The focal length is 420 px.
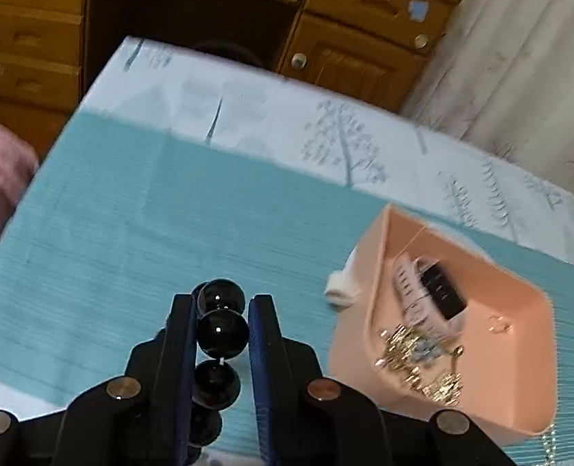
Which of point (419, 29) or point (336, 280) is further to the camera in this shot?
point (419, 29)

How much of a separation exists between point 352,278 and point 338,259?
0.154ft

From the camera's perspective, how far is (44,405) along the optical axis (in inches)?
7.24

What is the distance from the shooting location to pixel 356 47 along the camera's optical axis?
92.6 centimetres

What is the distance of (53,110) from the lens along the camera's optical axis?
1.05m

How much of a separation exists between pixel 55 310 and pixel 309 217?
19.6 centimetres

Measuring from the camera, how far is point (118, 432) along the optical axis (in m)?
0.06

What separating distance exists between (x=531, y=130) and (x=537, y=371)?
554 millimetres

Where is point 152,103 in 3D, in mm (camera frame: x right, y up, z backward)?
(-117, 114, -345)

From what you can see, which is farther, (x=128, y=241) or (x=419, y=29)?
(x=419, y=29)

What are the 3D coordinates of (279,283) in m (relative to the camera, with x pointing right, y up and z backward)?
(-0.005, -0.034, -0.283)

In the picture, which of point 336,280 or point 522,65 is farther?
point 522,65

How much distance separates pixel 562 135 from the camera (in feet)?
1.99

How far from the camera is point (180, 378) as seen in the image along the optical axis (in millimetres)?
80

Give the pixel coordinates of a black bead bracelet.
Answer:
(218, 332)

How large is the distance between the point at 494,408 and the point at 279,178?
0.26m

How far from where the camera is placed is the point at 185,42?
1231 millimetres

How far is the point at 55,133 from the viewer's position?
112.5 centimetres
